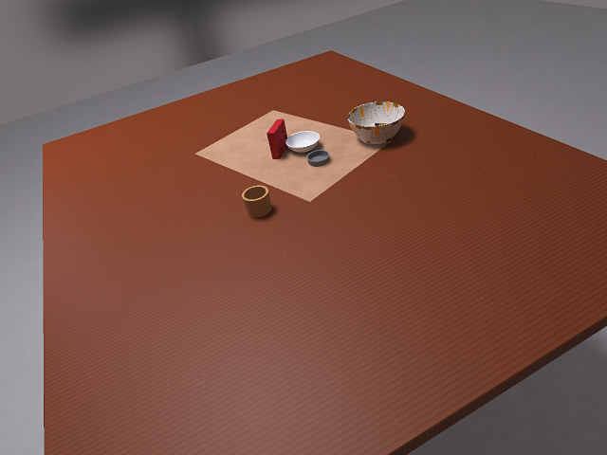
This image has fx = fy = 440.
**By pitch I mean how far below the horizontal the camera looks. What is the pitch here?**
38 deg

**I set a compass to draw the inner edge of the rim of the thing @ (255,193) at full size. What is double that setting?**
5 centimetres

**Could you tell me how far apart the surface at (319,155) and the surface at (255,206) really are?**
28 centimetres

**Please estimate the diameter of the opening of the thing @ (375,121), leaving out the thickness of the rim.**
15 centimetres

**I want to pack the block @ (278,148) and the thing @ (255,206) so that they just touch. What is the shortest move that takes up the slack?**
20 centimetres

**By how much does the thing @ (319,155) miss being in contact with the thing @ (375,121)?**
9 centimetres

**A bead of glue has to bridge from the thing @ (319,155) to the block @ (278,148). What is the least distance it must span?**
8 centimetres

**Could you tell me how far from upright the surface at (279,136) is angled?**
0 deg

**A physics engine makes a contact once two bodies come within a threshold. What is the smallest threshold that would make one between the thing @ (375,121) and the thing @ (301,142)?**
9 centimetres

